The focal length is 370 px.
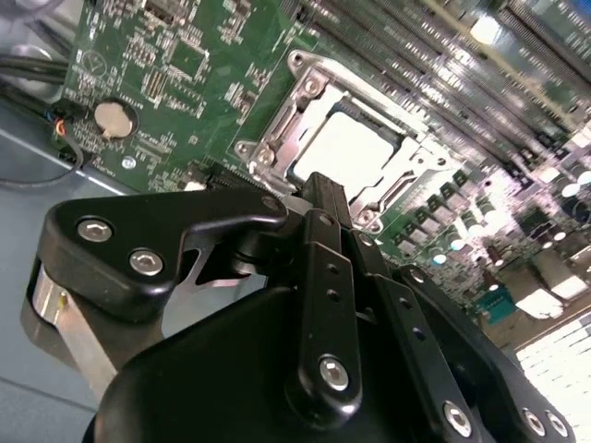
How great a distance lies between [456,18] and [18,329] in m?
0.22

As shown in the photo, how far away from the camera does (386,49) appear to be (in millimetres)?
167

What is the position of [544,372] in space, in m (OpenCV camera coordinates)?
(0.147, 0.089, 0.212)

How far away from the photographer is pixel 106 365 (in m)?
0.06

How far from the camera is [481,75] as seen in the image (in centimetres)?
17.0

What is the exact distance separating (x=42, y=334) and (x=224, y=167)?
5.60 inches

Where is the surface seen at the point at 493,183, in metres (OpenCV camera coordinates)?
(0.113, -0.021, 0.205)

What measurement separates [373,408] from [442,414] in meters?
0.01

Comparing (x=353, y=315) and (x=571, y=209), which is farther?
(x=571, y=209)

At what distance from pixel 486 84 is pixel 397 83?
42 millimetres

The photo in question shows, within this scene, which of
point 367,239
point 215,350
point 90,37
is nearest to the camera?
point 215,350

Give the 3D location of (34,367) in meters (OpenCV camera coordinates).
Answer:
(-0.098, 0.056, 0.137)

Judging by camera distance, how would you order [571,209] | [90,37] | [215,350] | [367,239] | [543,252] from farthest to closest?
[543,252], [571,209], [90,37], [367,239], [215,350]

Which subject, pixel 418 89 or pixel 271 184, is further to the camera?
pixel 271 184

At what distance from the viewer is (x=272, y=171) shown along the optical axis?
0.667 feet

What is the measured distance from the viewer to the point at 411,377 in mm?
70

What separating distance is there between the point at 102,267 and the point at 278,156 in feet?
0.46

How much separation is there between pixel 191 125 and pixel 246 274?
11.8cm

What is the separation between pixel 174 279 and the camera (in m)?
0.07

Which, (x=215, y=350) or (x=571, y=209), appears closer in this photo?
(x=215, y=350)

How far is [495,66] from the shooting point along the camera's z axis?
168 mm

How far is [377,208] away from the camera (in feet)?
0.71

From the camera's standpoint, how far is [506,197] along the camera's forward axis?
0.688 feet
